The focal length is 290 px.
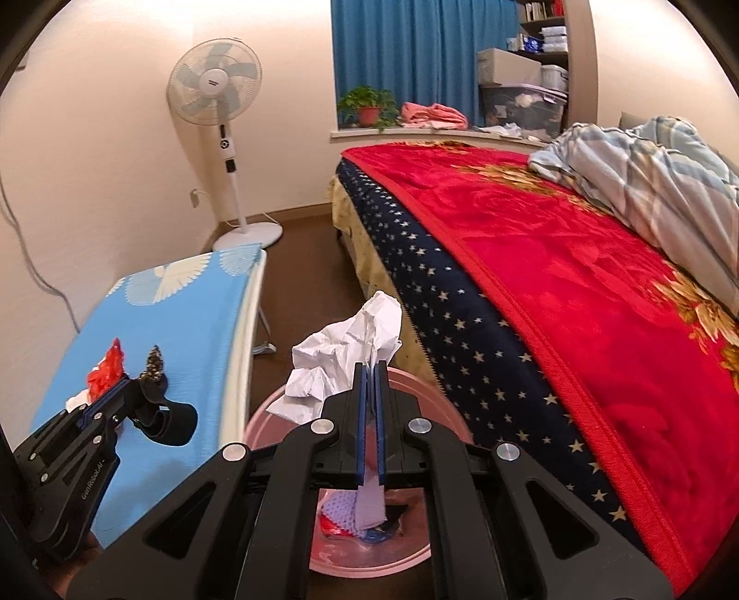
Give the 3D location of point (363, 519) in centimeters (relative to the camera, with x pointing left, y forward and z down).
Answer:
(0.8, 34.4, 33.5)

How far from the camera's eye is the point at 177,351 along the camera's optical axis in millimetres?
358

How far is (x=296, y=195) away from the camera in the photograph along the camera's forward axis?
1.527 m

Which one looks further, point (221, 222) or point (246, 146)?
point (221, 222)

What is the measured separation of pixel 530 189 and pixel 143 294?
87.6cm

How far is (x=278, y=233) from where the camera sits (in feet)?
4.596

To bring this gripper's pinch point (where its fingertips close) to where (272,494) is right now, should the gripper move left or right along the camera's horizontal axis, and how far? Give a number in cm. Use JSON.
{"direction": "left", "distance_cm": 2.3}

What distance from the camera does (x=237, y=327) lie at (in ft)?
1.264

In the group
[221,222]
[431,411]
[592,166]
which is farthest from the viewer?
[221,222]

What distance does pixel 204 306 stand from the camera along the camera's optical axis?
1.451 ft

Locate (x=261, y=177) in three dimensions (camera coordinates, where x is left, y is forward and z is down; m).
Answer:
(0.603, 1.397, -0.703)

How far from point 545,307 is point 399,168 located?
521 mm

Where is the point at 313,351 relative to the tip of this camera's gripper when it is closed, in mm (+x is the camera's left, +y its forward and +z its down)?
(32, 23, -10)

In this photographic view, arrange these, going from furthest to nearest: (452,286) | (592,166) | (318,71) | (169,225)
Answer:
(318,71) > (169,225) > (592,166) > (452,286)

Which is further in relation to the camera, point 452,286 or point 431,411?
point 431,411

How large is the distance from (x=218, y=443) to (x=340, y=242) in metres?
1.218

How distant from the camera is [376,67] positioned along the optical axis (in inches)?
63.07

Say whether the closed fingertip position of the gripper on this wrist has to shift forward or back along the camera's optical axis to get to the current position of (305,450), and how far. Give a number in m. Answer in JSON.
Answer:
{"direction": "back", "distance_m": 0.062}

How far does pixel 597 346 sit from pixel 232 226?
1710 mm

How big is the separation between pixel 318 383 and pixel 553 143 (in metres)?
1.171

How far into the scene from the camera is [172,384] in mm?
309

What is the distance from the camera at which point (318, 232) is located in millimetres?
1497

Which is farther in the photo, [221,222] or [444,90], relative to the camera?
[444,90]

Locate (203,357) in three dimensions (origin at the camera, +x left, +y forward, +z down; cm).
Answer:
(23.5, 34.9, 7.7)

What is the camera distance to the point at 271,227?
56.66 inches

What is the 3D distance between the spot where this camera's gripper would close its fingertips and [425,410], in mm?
223

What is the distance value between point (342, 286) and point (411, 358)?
729 millimetres
